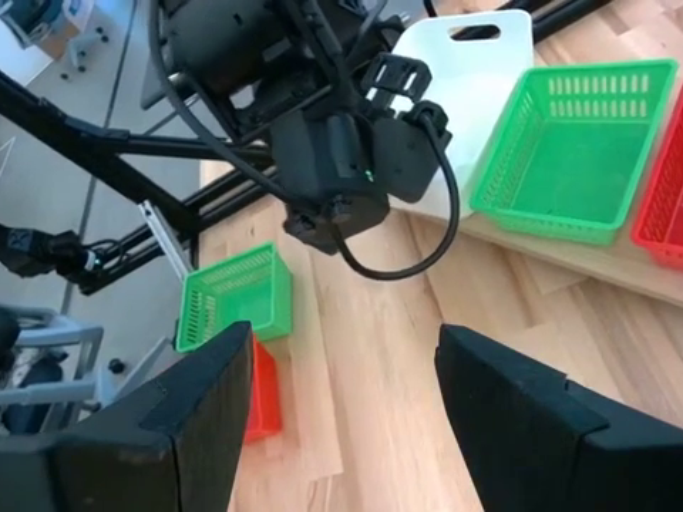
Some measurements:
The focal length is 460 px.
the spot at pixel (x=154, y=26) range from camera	9.9 inches
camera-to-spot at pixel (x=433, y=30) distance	20.0 inches
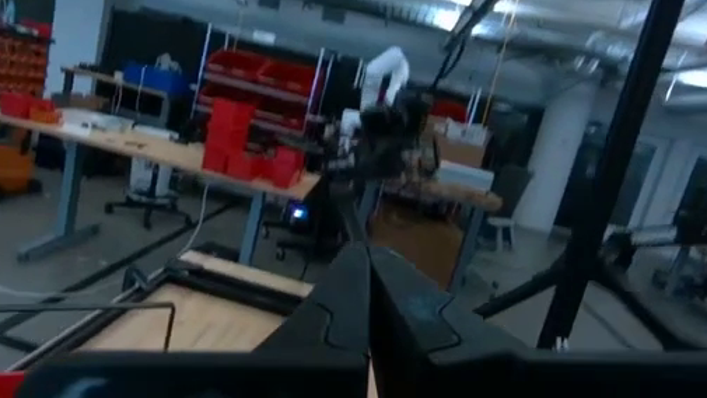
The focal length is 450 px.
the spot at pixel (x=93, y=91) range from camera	165.5 inches
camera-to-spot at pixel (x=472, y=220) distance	112.4 inches
